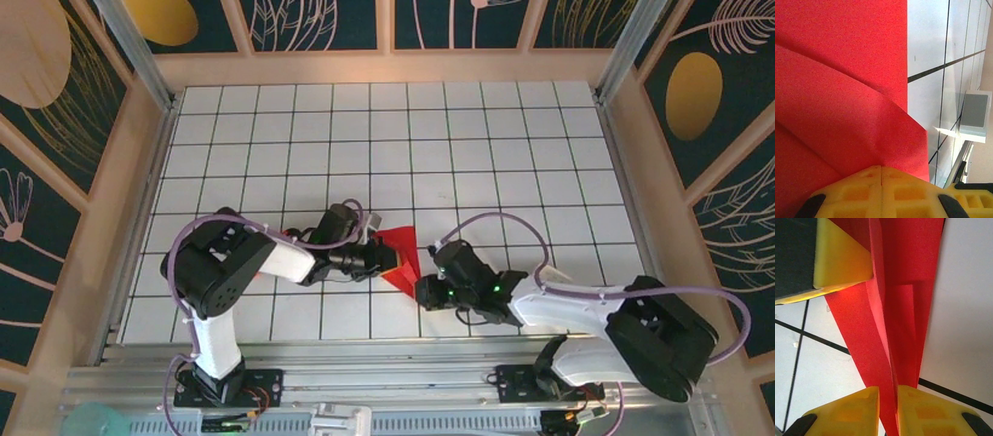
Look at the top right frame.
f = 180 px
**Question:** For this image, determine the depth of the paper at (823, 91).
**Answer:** Looks like 6.4 centimeters.

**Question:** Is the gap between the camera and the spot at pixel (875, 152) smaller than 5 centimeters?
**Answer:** No.

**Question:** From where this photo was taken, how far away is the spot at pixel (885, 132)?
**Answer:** Close to 9.3 centimeters.

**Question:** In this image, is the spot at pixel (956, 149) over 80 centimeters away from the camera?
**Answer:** No.

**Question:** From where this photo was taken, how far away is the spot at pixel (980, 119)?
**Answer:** About 30.2 centimeters from the camera.

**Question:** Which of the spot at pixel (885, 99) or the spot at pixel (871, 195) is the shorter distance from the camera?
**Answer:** It looks like the spot at pixel (871, 195) is nearer.

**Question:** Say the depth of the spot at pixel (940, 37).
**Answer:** Close to 16.6 centimeters.

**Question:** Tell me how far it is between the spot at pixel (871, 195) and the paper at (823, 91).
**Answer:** I get 4.2 centimeters.

